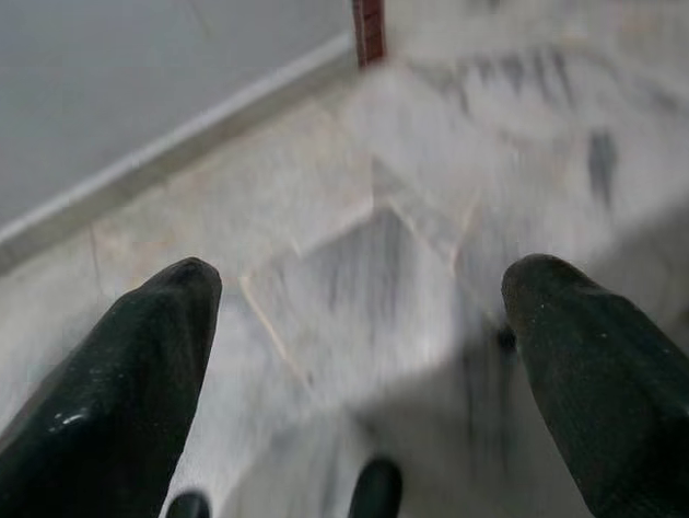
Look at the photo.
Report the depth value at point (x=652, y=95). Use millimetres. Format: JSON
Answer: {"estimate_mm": 852}
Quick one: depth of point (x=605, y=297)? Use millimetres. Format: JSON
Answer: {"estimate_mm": 75}
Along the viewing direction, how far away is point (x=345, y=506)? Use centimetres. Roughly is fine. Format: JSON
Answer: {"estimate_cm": 65}
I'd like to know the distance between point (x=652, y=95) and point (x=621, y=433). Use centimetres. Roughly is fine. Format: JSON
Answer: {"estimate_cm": 102}
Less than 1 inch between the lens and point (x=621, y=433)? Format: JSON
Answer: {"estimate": false}
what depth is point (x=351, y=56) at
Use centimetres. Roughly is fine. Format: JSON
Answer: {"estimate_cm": 93}
